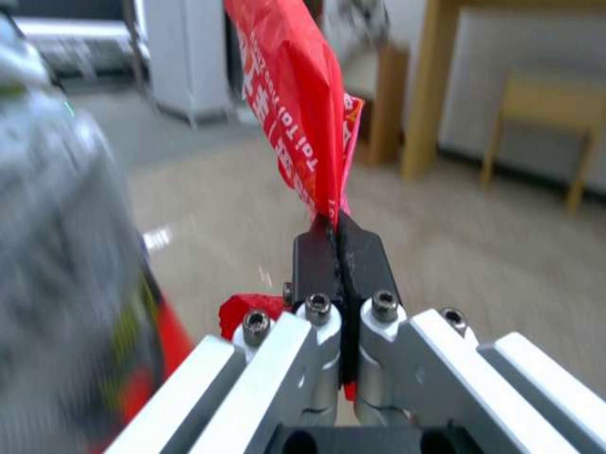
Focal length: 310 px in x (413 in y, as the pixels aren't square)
how far point (461, 72) from the red foil wrapper near (297, 113)
1) 180.9 cm
2) 311.1 cm
3) 105.2 cm
4) 535.1 cm
1)

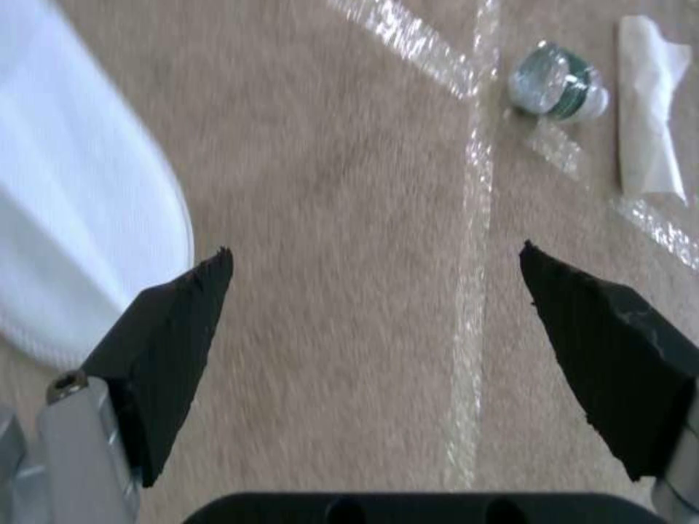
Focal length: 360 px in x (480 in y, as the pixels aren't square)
how far point (284, 269) from the white slipper near (80, 219)
1) 6.2 cm
2) 12.6 cm
3) 18.1 cm
4) 8.8 cm
2)

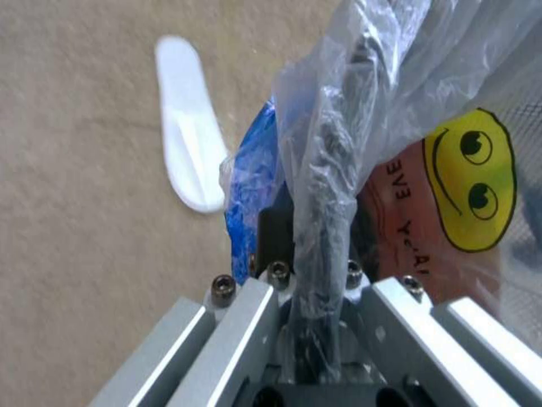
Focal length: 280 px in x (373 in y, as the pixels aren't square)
how far the white slipper near (189, 124) from point (455, 65)
1) 43.6 cm
2) 23.3 cm
1)

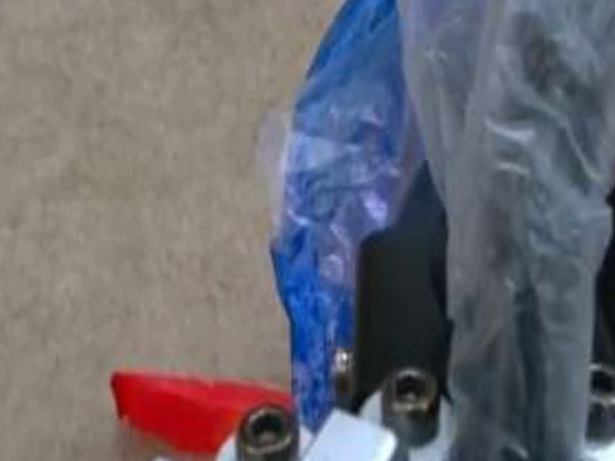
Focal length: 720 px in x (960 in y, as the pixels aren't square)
how far point (87, 172) from point (134, 213)
1) 12.9 cm
2) 24.5 cm
3) 6.8 cm
4) 3.6 cm
4)

